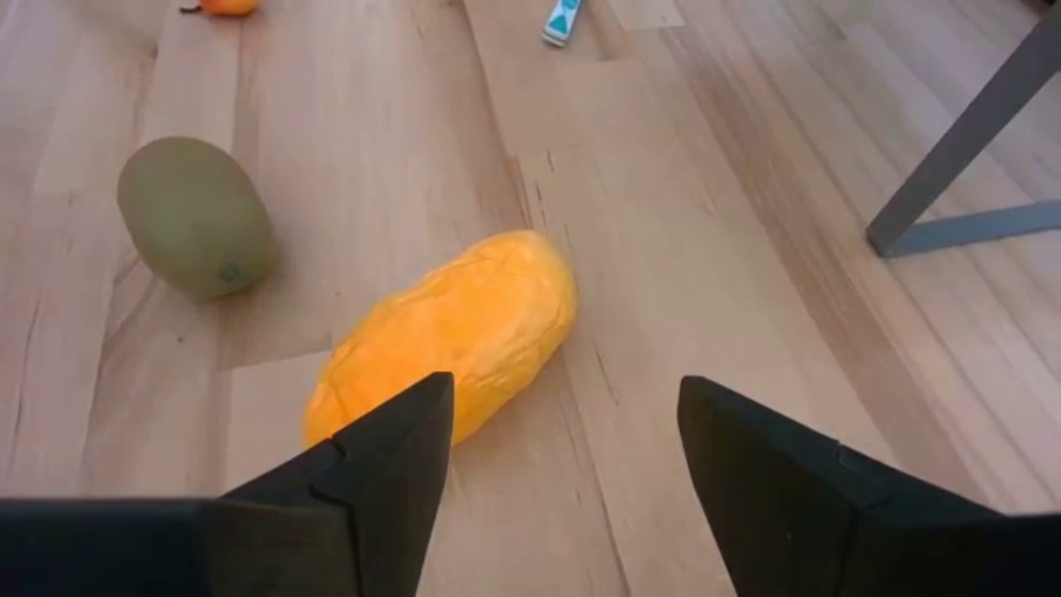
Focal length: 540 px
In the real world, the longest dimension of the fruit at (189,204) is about 0.068 metres.
